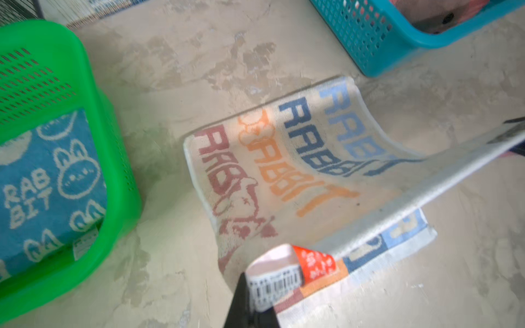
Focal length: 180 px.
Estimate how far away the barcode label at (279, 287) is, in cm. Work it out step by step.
Actual span ≈ 2.1 cm
Edge pixels: (250, 294), (302, 283)
Apparent span = sqrt((302 - 250)^2 + (294 - 283)^2) = 53 px
Depth = focal length * actual span / apparent span = 180 * 2.1 / 53 = 7.1 cm
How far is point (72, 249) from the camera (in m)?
0.22
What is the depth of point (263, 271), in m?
0.07
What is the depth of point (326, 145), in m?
0.26
